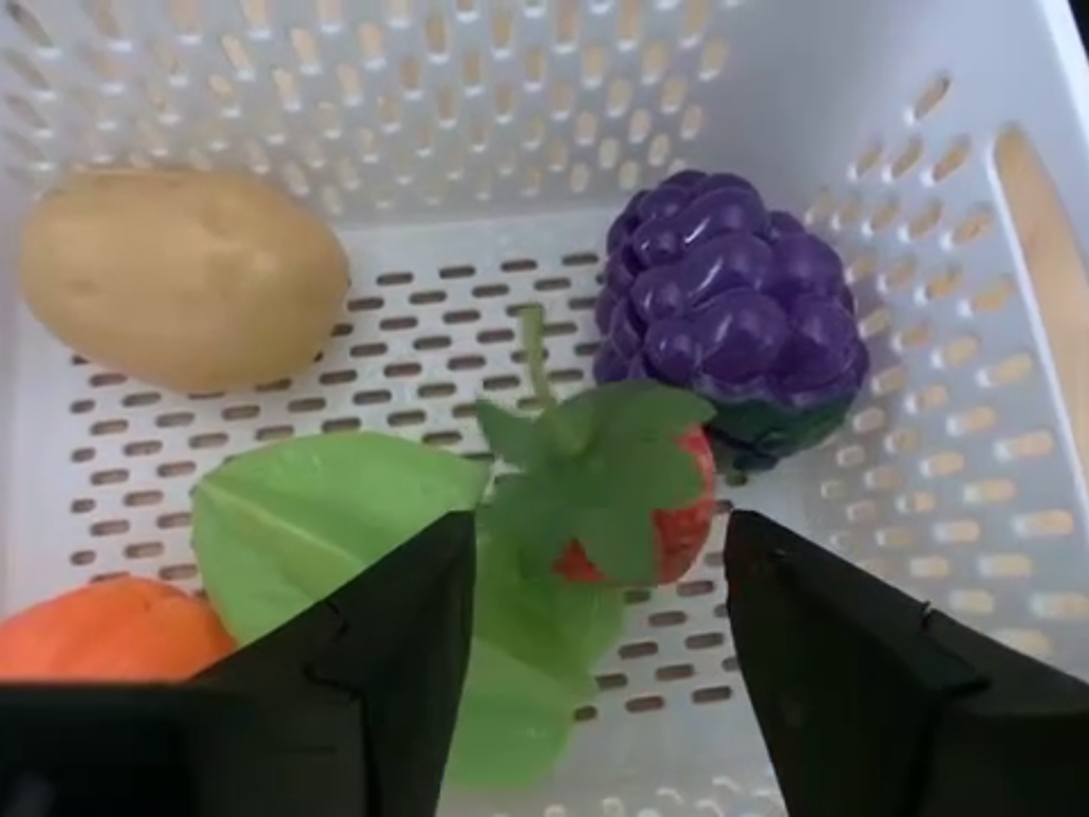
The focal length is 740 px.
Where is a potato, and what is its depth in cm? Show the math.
Position in the image: (187, 278)
Opposite edges: (183, 169), (183, 391)
Span in pixels = 391 - 169 = 222 px
Real span ~ 4.3 cm
Depth = focal length * real span / span in pixels = 740 * 4.3 / 222 = 14.3 cm
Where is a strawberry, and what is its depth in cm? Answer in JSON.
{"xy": [634, 493], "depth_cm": 11.3}
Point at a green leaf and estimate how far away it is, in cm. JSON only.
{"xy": [327, 527], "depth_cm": 12.2}
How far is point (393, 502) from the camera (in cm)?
12.5
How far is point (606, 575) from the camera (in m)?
0.114
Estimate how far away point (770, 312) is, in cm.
12.1
